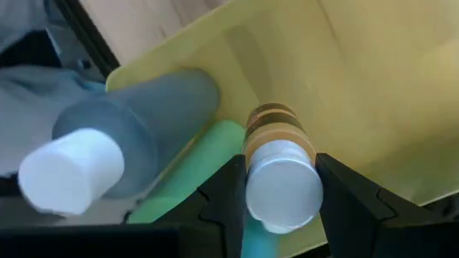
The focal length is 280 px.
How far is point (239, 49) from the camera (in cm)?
23.9
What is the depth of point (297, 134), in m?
0.117
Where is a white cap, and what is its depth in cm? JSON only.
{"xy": [72, 169], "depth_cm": 9.5}
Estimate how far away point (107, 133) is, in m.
0.113
